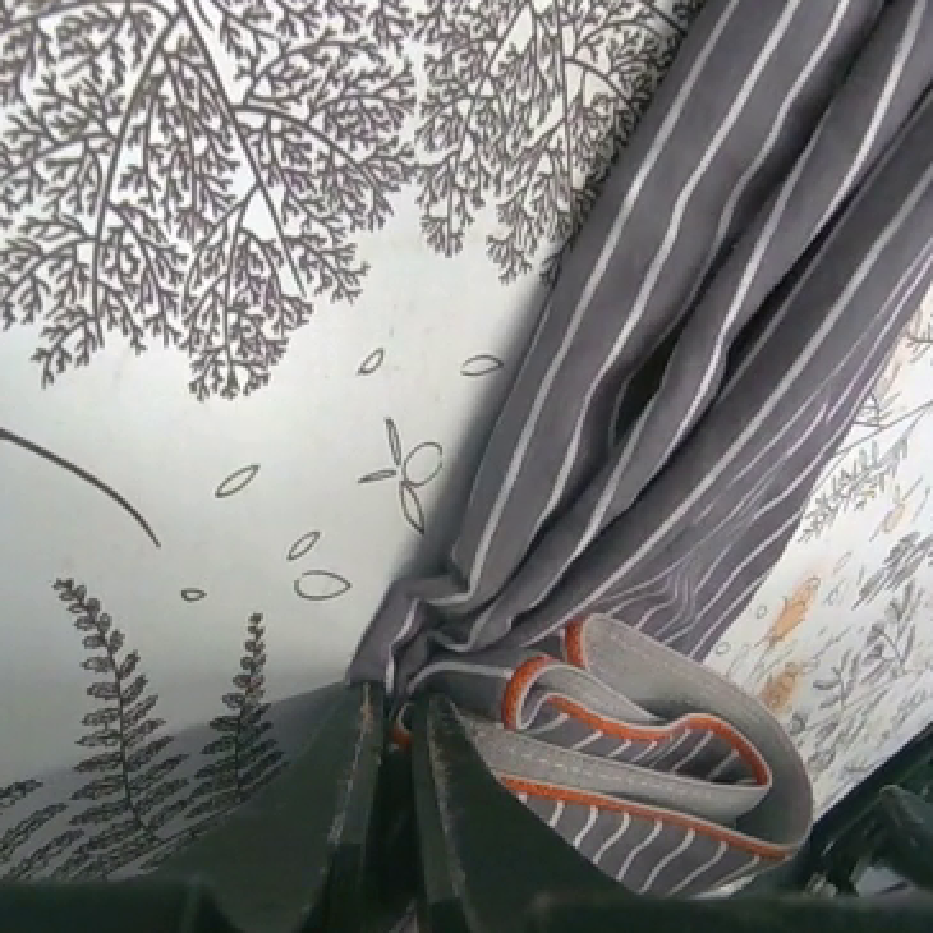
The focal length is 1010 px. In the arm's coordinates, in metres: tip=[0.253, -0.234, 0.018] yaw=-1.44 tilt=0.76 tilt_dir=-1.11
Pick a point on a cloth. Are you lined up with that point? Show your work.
Cloth: at (763, 241)
Where the gripper would land, going straight down: (395, 710)
Offset right in the picture ≈ 0.052 m
Offset up in the picture ≈ 0.062 m
Picture right, in the arm's axes = (cos(yaw), sin(yaw)) = (cos(-1.44), sin(-1.44)) = (0.130, -0.991)
Picture up, in the arm's axes = (-sin(yaw), cos(yaw)) = (0.991, 0.130)
Move = offset right · picture right + offset up · picture up = 0.052 · (0.130, -0.991) + 0.062 · (0.991, 0.130) = (0.068, -0.043) m
Goal = tip + move = (0.253, -0.234) + (0.068, -0.043) = (0.321, -0.277) m
Distance to move = √(0.068² + (-0.043)²) = 0.080 m
Lined up (within 0.02 m)? 0.080 ≥ 0.02, so no
